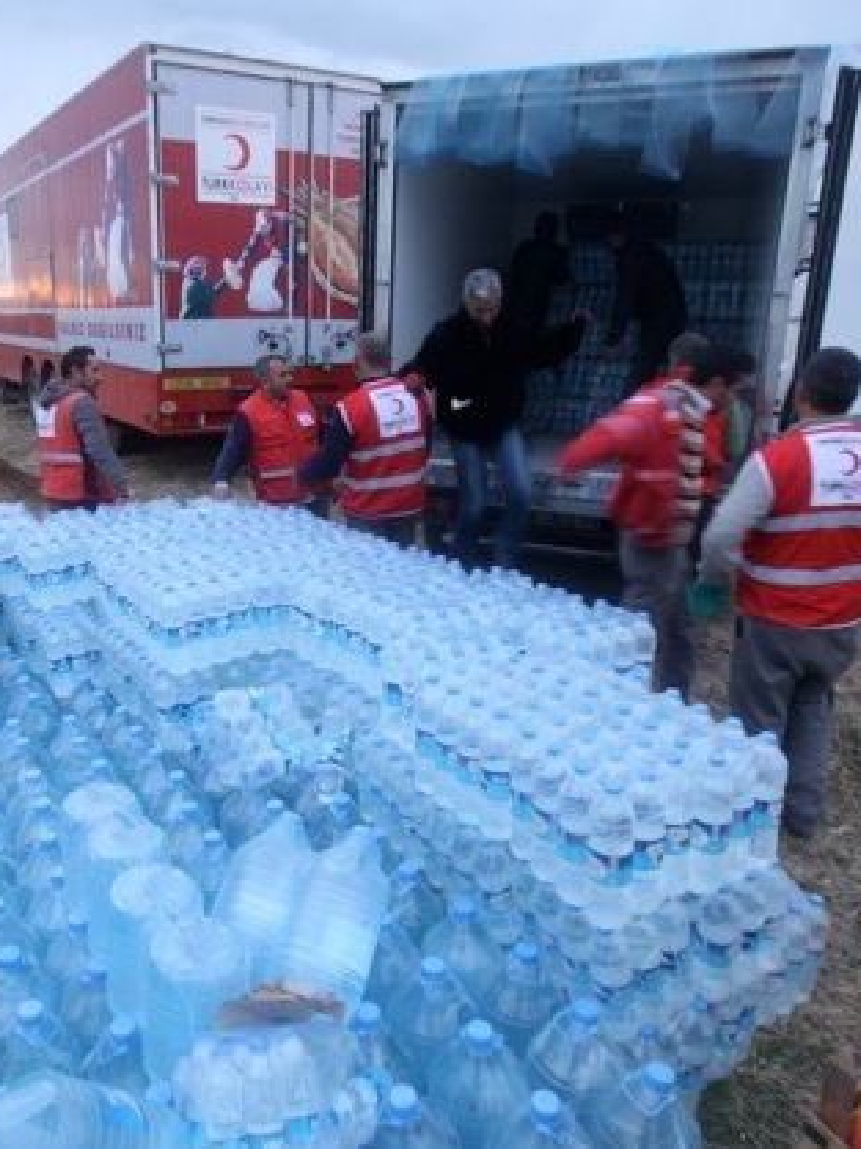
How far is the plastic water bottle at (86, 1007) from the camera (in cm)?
198.4
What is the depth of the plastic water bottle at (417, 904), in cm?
255.5
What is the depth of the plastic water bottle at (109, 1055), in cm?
178.5
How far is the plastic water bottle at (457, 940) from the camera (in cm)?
234.3
